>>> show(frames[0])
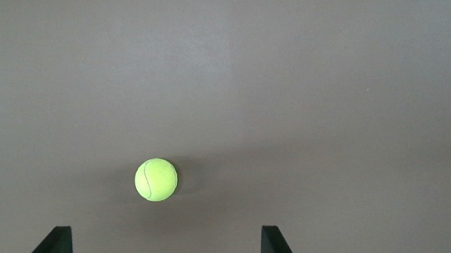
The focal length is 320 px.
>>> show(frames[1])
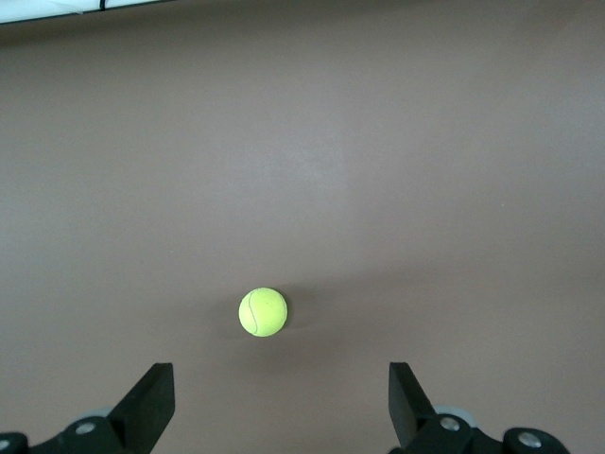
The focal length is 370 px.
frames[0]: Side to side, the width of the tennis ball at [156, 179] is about 7 cm.
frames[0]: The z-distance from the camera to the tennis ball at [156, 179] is 48 cm.
